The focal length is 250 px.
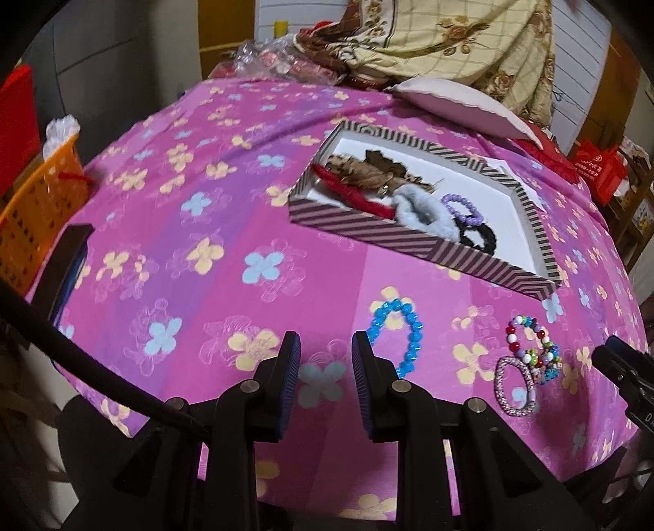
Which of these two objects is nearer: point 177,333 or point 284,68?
point 177,333

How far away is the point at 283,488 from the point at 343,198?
0.29m

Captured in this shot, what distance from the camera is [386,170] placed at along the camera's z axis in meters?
0.28

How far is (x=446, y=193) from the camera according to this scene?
0.32 m

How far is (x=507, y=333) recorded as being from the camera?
0.20m

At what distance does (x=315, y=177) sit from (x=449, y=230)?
17.1 centimetres

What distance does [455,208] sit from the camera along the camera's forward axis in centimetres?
30.6

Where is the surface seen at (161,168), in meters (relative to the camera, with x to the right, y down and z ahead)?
(-0.249, -0.159, 0.292)

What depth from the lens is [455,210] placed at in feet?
0.90

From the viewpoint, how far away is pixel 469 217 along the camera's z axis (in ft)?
0.88

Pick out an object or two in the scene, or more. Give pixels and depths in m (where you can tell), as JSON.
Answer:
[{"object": "multicoloured bead bracelet", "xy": [529, 341]}, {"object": "pale blue scrunchie", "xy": [421, 213], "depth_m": 0.246}, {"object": "orange basket", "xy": [36, 208]}, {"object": "purple bracelet", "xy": [462, 206]}, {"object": "blue bead bracelet", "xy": [398, 334]}, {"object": "black scrunchie", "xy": [476, 237], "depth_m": 0.278}]

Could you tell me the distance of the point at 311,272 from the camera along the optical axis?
0.748ft

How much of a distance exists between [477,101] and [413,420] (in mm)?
673

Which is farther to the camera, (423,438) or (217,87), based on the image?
(217,87)

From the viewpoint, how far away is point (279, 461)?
13.7 cm

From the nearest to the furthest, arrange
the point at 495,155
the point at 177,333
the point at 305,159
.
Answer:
1. the point at 177,333
2. the point at 305,159
3. the point at 495,155

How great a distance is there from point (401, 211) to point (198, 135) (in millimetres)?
400

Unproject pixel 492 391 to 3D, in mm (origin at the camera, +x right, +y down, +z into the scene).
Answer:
(149, 105, 173)
